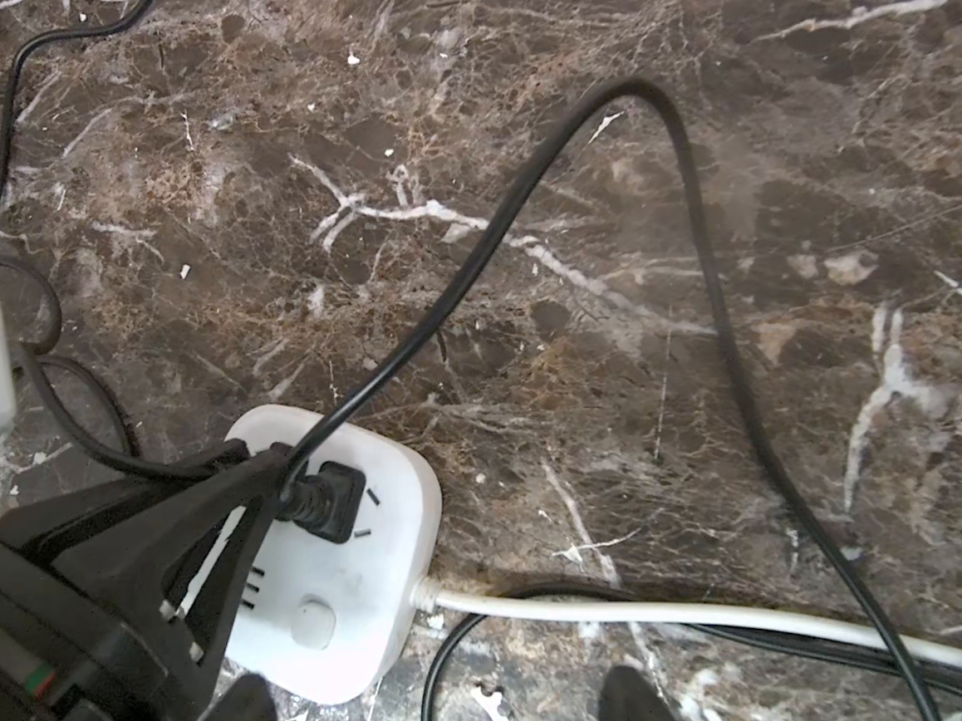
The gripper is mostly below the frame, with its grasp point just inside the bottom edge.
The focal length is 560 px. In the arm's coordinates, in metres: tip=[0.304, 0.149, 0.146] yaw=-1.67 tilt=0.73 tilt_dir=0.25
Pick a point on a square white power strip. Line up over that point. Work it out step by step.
Square white power strip: pixel (322, 625)
Going straight down, the gripper lands at: (533, 599)
Error right in the picture ≈ -0.078 m
Error up in the picture ≈ -0.010 m
Picture right, in the arm's axes = (cos(yaw), sin(yaw)) = (cos(-1.67), sin(-1.67)) = (-0.099, -0.995)
Picture up, in the arm's axes = (-sin(yaw), cos(yaw)) = (0.995, -0.099)
Move = error right × picture right + error up × picture up = -0.078 × (-0.099, -0.995) + (-0.010) × (0.995, -0.099) = (-0.002, 0.079) m
Goal = tip + move = (0.304, 0.149) + (-0.002, 0.079) = (0.302, 0.228) m
Length of the move = √((-0.002)² + 0.079²) = 0.079 m
Lined up already (within 0.02 m)? 0.079 ≥ 0.02, so no
